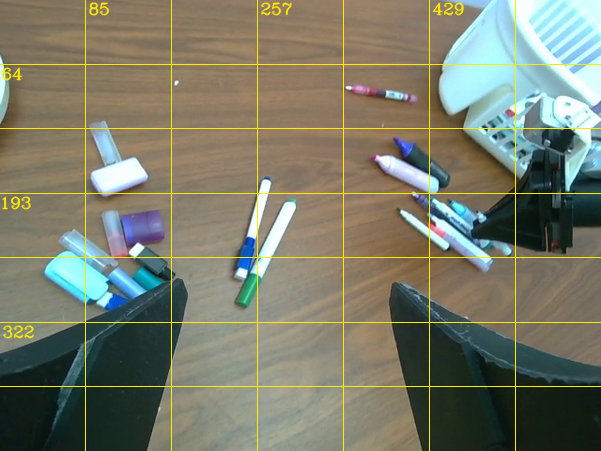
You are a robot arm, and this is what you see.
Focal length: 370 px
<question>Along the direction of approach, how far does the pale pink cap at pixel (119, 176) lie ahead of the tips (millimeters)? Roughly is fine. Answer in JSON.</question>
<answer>{"answer_mm": 158}</answer>
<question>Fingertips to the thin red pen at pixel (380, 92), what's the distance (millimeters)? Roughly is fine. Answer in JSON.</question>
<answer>{"answer_mm": 434}</answer>
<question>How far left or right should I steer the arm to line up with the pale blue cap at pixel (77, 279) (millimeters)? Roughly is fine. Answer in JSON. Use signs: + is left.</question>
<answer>{"left_mm": 161}</answer>
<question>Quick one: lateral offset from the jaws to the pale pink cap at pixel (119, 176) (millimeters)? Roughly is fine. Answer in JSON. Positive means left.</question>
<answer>{"left_mm": 148}</answer>
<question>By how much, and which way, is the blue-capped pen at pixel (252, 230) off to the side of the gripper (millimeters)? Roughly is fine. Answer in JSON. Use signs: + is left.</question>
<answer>{"left_mm": 43}</answer>
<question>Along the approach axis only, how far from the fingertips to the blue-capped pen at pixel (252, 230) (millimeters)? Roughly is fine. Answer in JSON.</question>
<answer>{"answer_mm": 154}</answer>
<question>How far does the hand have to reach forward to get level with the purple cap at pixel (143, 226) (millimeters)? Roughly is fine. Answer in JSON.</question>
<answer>{"answer_mm": 124}</answer>
